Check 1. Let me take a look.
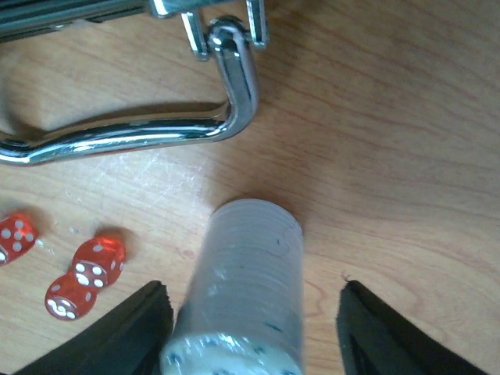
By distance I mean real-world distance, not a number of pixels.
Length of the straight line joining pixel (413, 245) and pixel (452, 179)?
roughly 0.030 metres
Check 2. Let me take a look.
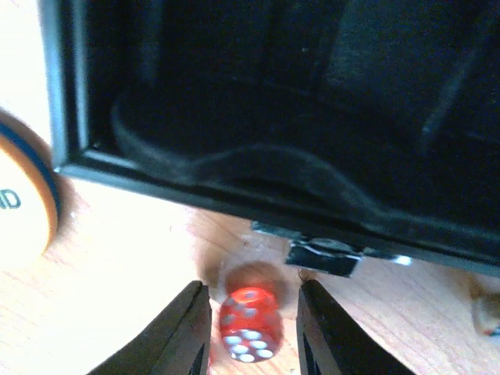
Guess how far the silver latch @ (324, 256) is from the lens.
roughly 0.051 metres
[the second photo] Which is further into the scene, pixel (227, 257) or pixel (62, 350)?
pixel (62, 350)
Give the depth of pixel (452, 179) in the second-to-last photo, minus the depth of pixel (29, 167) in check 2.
0.031 metres
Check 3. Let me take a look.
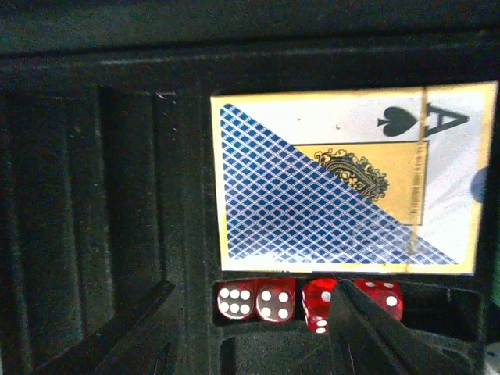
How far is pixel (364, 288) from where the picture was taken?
roughly 0.122 metres
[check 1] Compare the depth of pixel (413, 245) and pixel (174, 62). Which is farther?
pixel (413, 245)
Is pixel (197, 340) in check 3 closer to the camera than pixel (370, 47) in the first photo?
no
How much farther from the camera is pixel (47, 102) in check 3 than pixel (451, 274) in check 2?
0.054 metres
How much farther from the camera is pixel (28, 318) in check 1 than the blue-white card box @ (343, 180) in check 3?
0.057 metres
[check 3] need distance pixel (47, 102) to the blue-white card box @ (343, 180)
roughly 0.138 metres
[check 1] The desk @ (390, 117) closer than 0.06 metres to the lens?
no
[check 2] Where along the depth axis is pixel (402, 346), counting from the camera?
roughly 0.105 metres
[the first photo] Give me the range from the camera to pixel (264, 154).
roughly 0.111 metres
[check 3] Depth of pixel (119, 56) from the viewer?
roughly 0.107 metres
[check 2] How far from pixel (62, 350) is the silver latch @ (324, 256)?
roughly 0.127 metres
